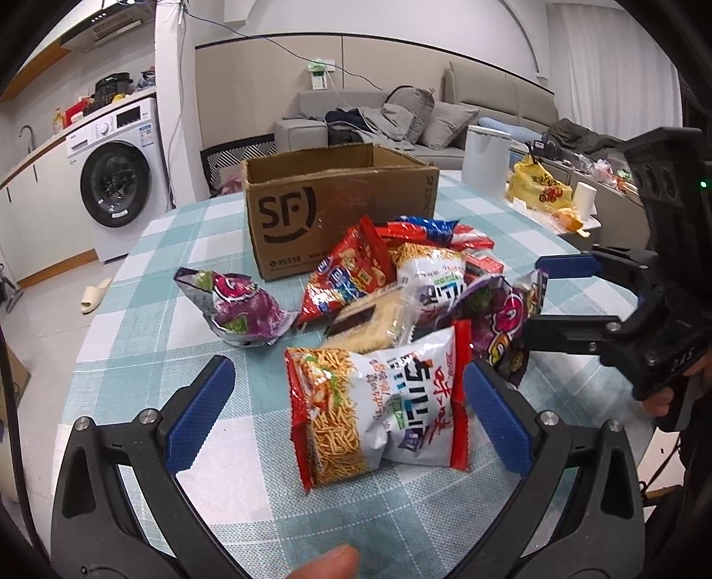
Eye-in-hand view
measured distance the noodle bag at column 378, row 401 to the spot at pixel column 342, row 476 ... 58 mm.
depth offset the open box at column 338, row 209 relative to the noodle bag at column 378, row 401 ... 161 mm.
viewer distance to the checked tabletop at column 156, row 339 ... 229 mm.
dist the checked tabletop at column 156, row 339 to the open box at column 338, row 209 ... 241 mm.
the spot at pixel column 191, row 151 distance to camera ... 1354 mm.
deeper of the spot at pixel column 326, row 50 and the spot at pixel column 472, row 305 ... The spot at pixel column 326, row 50.
